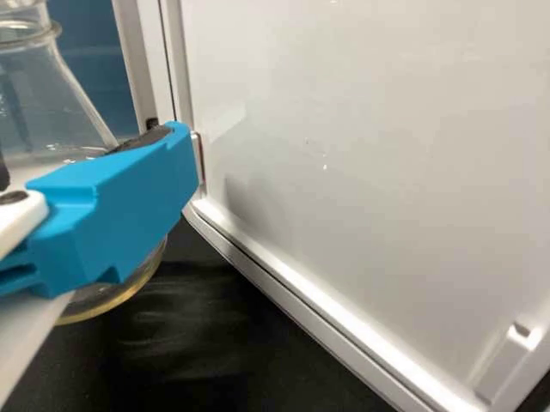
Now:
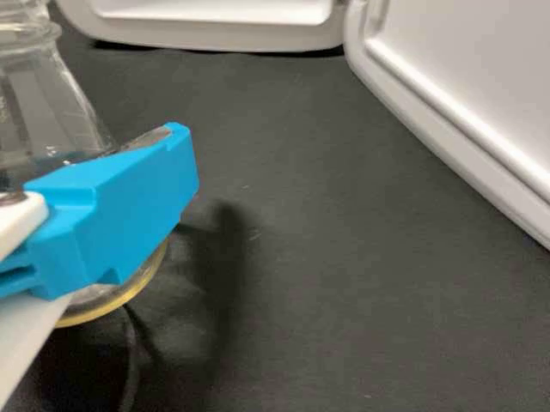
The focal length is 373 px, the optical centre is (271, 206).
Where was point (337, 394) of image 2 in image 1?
out of view
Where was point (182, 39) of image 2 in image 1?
out of view
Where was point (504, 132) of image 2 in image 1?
[358, 321]
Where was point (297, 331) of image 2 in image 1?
out of view
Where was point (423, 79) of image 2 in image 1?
[259, 252]
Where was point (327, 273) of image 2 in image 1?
out of view
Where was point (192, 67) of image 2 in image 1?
out of view
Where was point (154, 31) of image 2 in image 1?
out of view
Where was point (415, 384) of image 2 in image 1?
out of view
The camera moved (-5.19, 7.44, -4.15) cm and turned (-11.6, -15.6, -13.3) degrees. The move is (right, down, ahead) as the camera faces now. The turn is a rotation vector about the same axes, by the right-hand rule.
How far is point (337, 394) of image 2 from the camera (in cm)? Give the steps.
Match in image 1: out of view, so can't triangulate
Estimated depth: about 15.9 cm
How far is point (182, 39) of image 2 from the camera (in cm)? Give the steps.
Match in image 1: out of view, so can't triangulate
Estimated depth: about 35.8 cm
